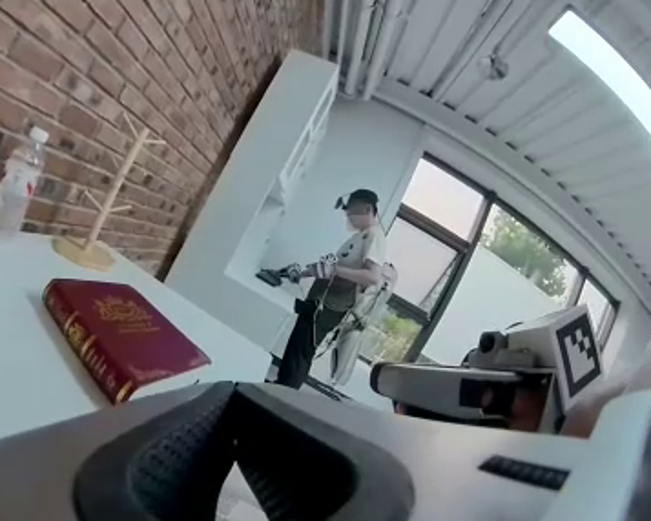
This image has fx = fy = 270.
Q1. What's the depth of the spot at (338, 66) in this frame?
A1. 122cm

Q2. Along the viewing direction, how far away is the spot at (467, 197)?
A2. 292cm

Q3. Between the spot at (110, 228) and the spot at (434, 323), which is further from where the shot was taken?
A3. the spot at (434, 323)

